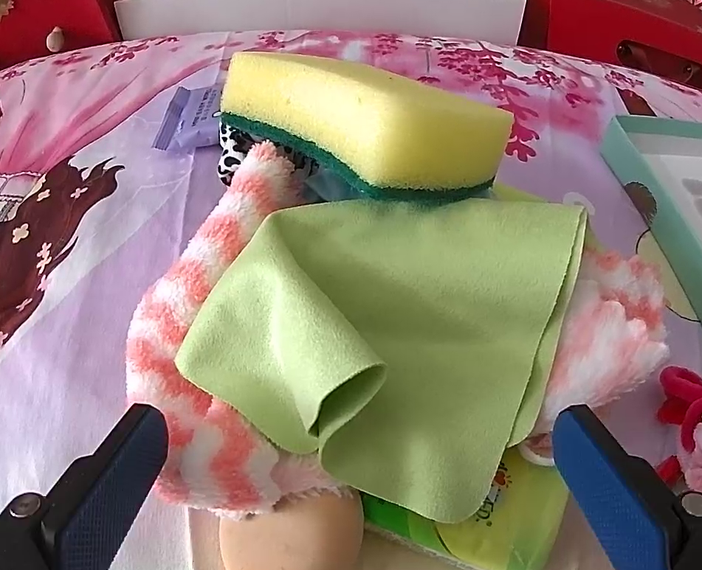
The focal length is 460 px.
- quick q: the green tissue pack located at column 472, row 539 under 3 in from the cam? Answer yes or no.
- No.
- Checking: how far is the pink-and-white fuzzy sock located at column 159, row 342 from the green cloth located at column 398, row 318?
- ~3.0 in
- In terms of depth, which comes first from the camera: the point at column 238, row 485 or the point at column 286, row 45?
- The nearer one is the point at column 238, row 485.
- how far is the yellow sponge located at column 361, row 119 from the point at column 238, row 485 in real life
- ~4.0 in
- Check which of the beige ball located at column 291, row 554 and the pink-and-white fuzzy sock located at column 159, row 342 is farther from the camera.
- The farther one is the pink-and-white fuzzy sock.
- Tell me the distance from the camera to the green cloth located at column 398, row 318.
- Looks like 5.0 in.
